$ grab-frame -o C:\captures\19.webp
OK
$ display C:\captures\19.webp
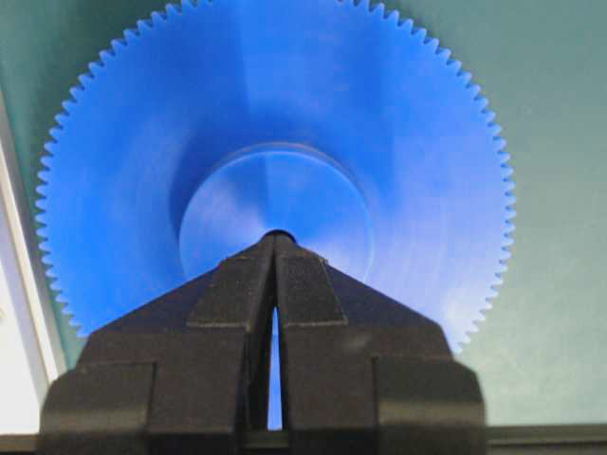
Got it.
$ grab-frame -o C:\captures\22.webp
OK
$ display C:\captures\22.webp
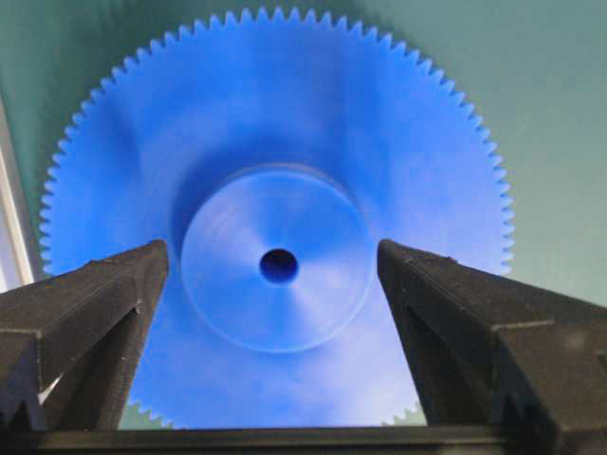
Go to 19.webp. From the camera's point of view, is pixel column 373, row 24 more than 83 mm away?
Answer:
Yes
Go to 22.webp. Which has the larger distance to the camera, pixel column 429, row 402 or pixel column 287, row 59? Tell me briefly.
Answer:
Pixel column 287, row 59 is further.
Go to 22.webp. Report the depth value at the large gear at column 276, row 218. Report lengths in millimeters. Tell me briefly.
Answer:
It's about 195 mm away.
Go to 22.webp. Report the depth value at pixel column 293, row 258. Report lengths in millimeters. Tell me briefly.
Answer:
I'd say 204 mm.
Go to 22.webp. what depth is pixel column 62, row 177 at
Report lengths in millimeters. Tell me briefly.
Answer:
It's roughly 199 mm from the lens.
